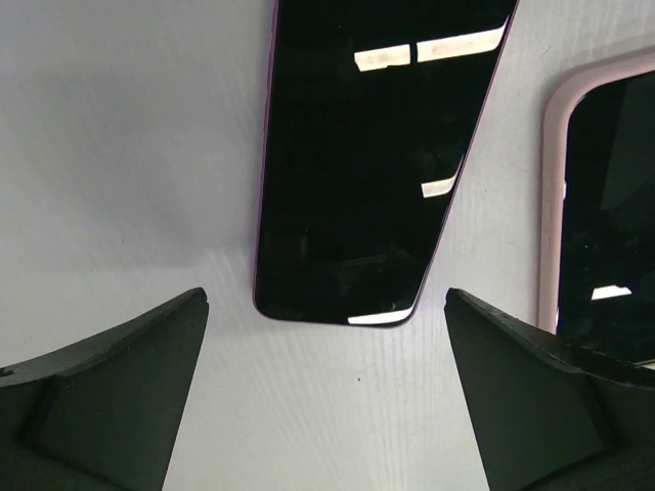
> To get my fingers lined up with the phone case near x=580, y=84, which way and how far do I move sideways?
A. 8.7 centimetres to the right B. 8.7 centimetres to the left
A
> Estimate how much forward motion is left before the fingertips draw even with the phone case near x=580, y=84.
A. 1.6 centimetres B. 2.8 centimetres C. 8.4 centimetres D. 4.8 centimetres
D
